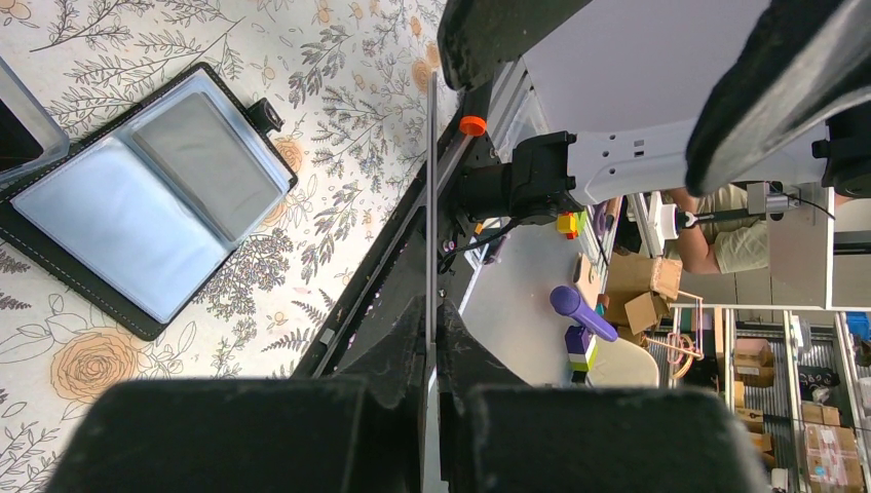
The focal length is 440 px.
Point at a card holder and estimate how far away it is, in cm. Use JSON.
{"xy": [116, 218], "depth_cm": 24.6}
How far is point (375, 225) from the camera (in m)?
0.43
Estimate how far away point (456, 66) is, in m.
0.09
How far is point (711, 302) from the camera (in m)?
4.03
